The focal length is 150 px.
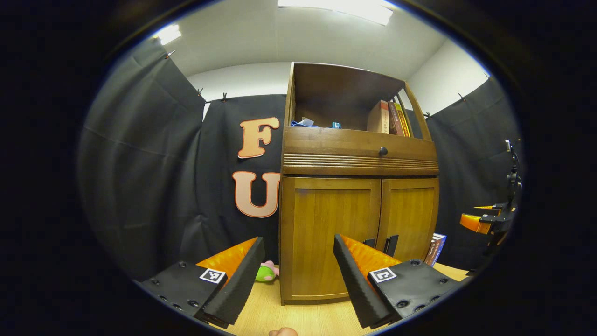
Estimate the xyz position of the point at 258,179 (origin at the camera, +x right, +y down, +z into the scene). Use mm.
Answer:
(-253, 69, 930)

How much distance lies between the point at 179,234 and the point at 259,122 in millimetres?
999

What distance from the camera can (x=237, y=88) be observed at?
122.5cm

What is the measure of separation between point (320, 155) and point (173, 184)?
0.788 metres

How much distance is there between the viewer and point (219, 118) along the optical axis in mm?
1041

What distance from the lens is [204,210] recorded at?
0.796 m

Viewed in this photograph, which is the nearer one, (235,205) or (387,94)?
(387,94)

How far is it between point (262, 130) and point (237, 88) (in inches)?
30.45

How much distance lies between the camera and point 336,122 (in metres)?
0.858

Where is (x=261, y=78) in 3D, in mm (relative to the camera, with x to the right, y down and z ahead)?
(-389, -1120, 1289)

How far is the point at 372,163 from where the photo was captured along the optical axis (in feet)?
1.306

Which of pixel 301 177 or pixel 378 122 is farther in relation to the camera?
pixel 378 122

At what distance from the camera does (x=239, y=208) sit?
91.1cm

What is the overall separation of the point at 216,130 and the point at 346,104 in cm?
96.3

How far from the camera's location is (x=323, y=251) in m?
0.361

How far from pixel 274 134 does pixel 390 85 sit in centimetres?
84.4

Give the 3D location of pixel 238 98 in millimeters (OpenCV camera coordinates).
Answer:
(-536, -728, 1126)

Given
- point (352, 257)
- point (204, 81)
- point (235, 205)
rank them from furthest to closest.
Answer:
1. point (204, 81)
2. point (235, 205)
3. point (352, 257)

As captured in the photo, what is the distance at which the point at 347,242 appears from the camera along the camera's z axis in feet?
0.403

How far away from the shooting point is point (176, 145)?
0.645 m

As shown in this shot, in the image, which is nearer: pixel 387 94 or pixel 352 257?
pixel 352 257

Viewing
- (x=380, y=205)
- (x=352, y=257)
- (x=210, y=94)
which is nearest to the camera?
(x=352, y=257)

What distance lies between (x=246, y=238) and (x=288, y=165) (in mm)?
817
